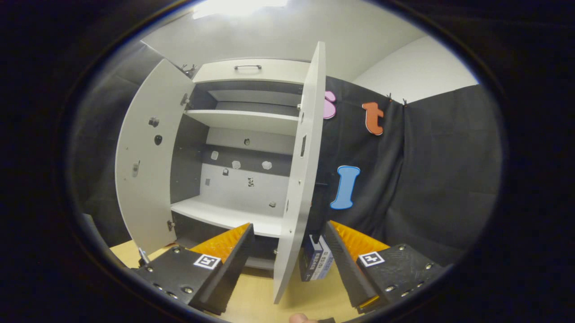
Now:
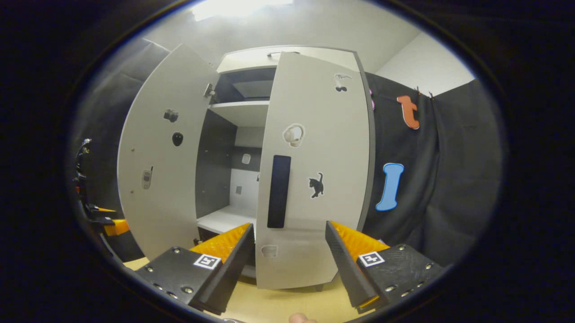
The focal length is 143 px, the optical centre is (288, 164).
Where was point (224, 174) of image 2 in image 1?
[195, 168]
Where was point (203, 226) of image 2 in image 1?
[176, 210]
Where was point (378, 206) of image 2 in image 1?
[332, 205]
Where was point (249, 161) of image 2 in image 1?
[217, 157]
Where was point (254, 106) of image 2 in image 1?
[217, 114]
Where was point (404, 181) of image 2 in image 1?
[360, 184]
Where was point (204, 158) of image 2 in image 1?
[178, 154]
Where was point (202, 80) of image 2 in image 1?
[179, 91]
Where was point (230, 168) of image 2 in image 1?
[201, 162]
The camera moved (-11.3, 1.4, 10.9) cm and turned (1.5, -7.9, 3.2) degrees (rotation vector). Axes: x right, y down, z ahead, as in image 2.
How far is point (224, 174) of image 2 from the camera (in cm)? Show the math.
Same point in image 1: (195, 168)
Lens distortion: too large to triangulate
Depth by eye ≈ 61.2 cm
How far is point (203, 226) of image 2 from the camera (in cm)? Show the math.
Same point in image 1: (176, 210)
Lens distortion: too large to triangulate
Depth by eye ≈ 39.4 cm
